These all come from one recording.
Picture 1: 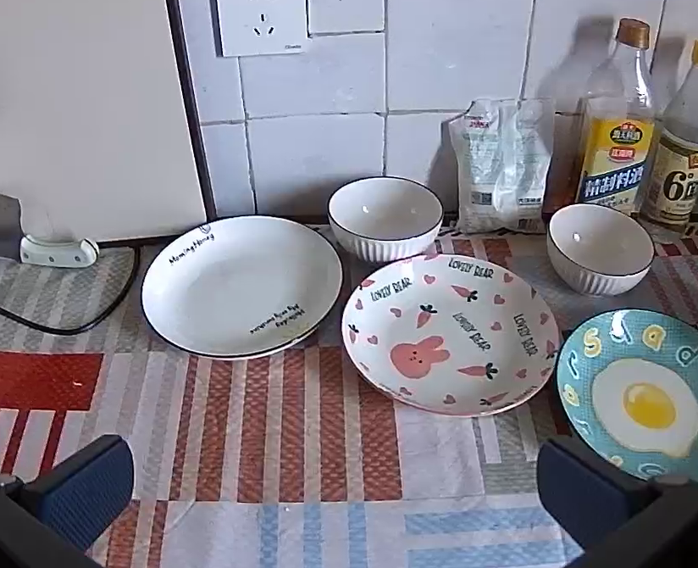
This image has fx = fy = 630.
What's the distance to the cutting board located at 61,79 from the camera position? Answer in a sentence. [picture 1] Seen from the camera, the cutting board located at 61,79 lies at a depth of 0.574 m.
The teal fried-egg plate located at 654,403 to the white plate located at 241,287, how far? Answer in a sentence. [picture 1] Measured in 3D, the distance from the teal fried-egg plate located at 654,403 to the white plate located at 241,287 is 0.424 m.
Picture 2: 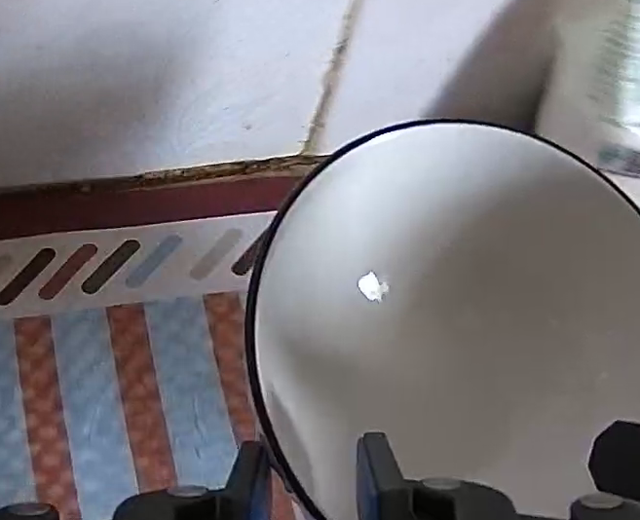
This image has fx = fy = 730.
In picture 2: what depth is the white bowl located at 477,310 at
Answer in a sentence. The estimated depth of the white bowl located at 477,310 from the camera is 0.167 m.
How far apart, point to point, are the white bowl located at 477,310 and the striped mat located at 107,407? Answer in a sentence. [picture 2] The Euclidean distance from the white bowl located at 477,310 to the striped mat located at 107,407 measures 0.127 m.
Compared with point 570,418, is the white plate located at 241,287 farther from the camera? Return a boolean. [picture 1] true
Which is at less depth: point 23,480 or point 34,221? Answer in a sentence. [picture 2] Looking at point 23,480 and point 34,221, the camera sits closer to point 23,480.
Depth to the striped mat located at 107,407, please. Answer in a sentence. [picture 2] Looking through the camera, the striped mat located at 107,407 is about 0.227 m away.
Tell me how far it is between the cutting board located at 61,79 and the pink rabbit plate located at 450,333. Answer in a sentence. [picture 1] Measured in 3D, the distance from the cutting board located at 61,79 to the pink rabbit plate located at 450,333 is 0.465 m.
